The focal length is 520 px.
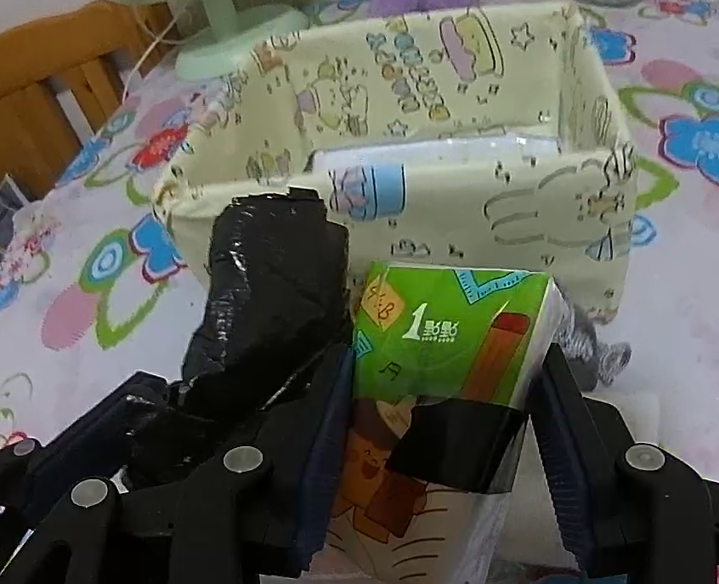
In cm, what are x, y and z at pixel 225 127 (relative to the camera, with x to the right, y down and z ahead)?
(-7.2, -8.3, 25.7)

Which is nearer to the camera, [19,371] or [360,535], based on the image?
[360,535]

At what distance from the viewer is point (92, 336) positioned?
1.027ft

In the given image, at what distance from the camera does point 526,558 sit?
16.0cm

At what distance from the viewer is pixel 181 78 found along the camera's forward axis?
55.9 centimetres

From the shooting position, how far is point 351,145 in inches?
13.34

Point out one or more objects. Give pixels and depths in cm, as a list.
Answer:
- cream basket (531, 206): 17.4 cm
- green tissue pack (446, 393): 10.3 cm

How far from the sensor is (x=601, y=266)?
194 mm

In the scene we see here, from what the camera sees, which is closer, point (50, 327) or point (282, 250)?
point (282, 250)

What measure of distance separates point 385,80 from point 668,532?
0.954 ft

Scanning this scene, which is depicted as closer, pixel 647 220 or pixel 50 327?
pixel 647 220

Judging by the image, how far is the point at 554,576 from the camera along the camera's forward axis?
0.164 meters

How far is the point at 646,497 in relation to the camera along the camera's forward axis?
0.217ft

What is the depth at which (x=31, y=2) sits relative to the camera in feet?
2.101

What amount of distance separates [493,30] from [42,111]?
2.818 feet

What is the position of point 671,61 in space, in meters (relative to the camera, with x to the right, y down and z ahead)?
(0.257, -0.189, 0.348)

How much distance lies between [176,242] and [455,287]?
0.147 meters

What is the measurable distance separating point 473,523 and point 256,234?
0.086 m
